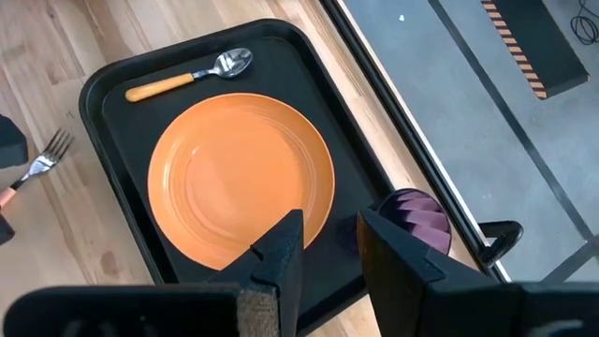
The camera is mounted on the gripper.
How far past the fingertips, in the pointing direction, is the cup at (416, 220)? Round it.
21 centimeters
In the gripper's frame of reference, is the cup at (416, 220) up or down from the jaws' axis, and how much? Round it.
down by 12 centimeters
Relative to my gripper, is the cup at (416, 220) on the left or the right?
right
